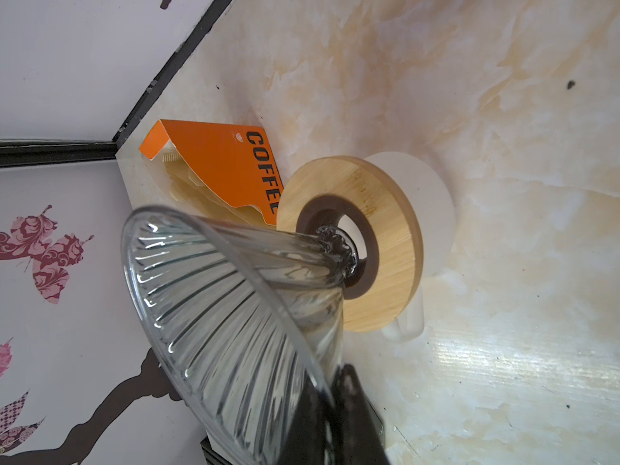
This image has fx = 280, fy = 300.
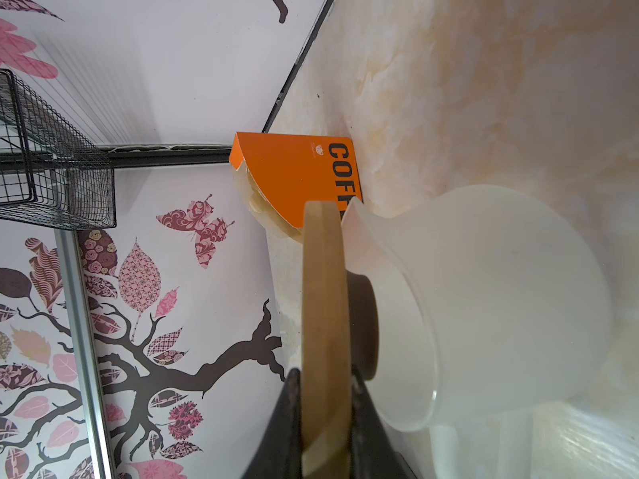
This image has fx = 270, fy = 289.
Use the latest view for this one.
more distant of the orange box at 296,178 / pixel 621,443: orange box at 296,178
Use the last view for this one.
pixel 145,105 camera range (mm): 503
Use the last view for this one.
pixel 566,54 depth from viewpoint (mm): 106
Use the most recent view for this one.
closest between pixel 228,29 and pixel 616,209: pixel 616,209
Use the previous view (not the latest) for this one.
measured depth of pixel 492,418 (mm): 228
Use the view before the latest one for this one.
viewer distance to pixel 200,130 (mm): 262
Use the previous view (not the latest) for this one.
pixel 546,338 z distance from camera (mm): 186
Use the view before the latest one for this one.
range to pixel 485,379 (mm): 223
